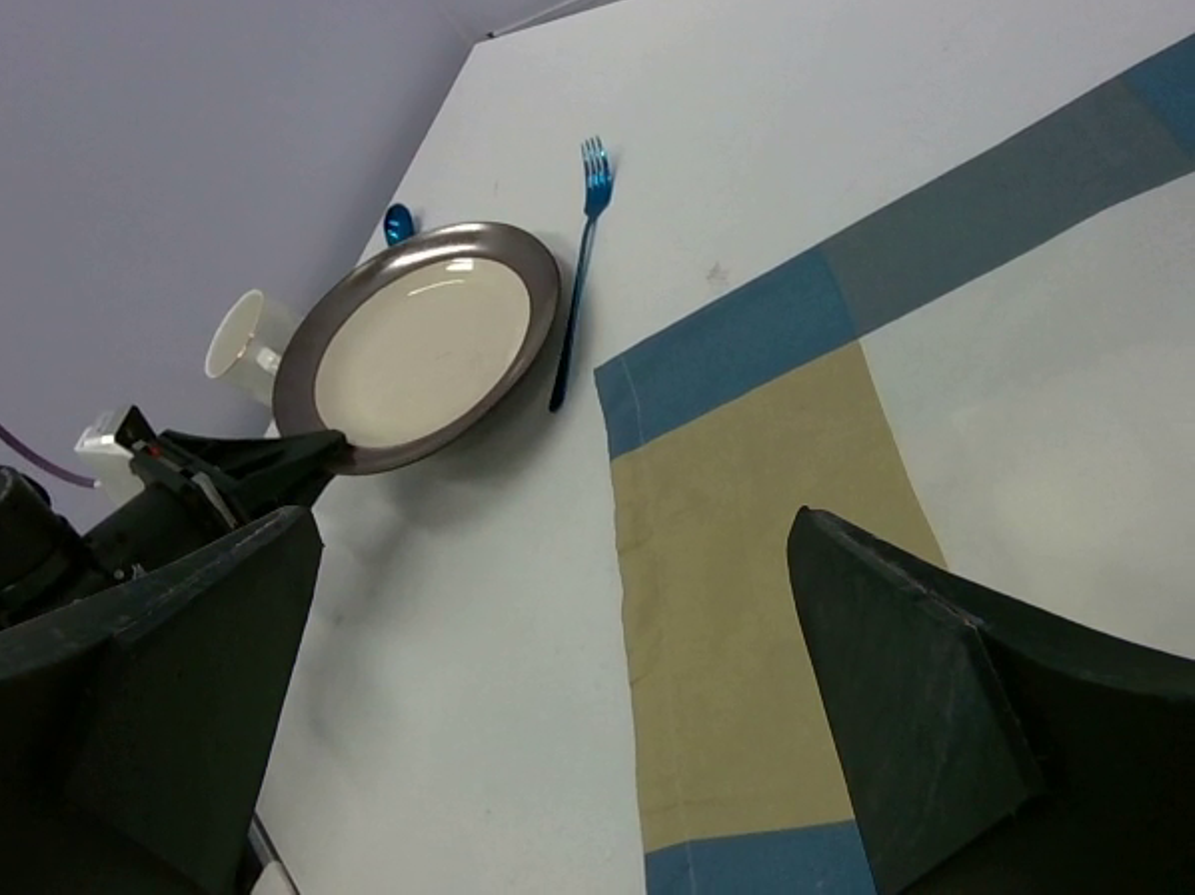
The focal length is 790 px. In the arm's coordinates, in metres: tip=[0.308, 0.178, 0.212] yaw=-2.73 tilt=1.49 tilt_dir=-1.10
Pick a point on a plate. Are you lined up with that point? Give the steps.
Plate: pixel (424, 336)
Going straight down, the gripper lands at: (936, 725)
Offset right in the picture ≈ -0.270 m
Offset up in the picture ≈ 0.309 m
Picture right, in the arm's axes = (cos(yaw), sin(yaw)) = (cos(-2.73), sin(-2.73)) = (-0.916, -0.400)
Picture up, in the arm's axes = (-sin(yaw), cos(yaw)) = (0.400, -0.916)
Move = offset right × picture right + offset up × picture up = -0.270 × (-0.916, -0.400) + 0.309 × (0.400, -0.916) = (0.371, -0.175) m
Target = tip + move = (0.308, 0.178) + (0.371, -0.175) = (0.679, 0.003) m
Length of the move = √(0.371² + (-0.175)²) = 0.410 m
Lined up (within 0.02 m)? 0.410 ≥ 0.02, so no
